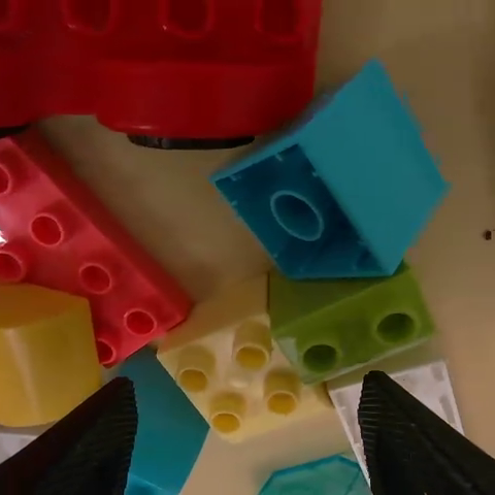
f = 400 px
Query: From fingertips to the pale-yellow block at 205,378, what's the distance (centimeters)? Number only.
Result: 1.4
